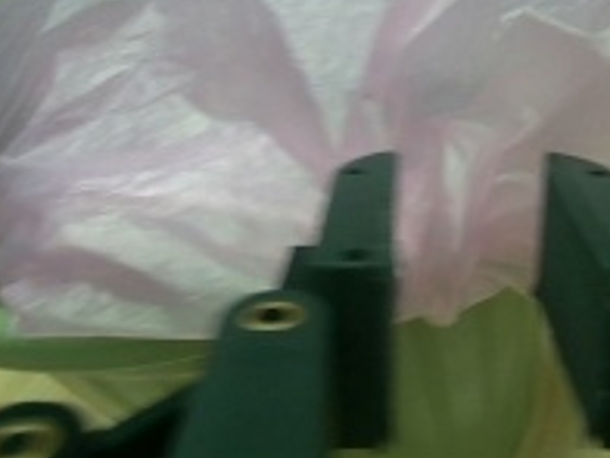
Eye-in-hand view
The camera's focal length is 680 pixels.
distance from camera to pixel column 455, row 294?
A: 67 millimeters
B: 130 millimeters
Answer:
B
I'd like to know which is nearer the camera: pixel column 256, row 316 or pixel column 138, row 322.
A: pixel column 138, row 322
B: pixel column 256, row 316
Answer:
B
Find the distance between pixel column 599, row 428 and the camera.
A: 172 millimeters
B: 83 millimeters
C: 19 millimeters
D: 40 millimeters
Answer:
B
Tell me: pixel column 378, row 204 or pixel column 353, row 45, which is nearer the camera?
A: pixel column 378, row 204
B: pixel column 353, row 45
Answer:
A
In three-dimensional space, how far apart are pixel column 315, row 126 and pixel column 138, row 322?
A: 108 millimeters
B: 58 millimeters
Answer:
B
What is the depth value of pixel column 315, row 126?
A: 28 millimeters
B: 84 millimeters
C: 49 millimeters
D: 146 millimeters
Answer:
D
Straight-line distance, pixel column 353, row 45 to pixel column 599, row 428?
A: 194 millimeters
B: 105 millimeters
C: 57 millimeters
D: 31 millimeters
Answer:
B
